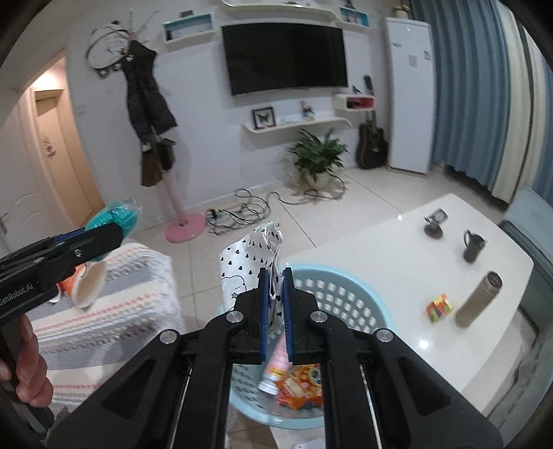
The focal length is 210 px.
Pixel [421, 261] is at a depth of 0.624 m.
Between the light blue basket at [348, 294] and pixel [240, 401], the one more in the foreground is pixel [240, 401].
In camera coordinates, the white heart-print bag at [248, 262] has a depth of 0.160 m.
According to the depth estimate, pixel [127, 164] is 1.423 m from the camera.
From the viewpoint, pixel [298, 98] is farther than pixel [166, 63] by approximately 0.537 m.
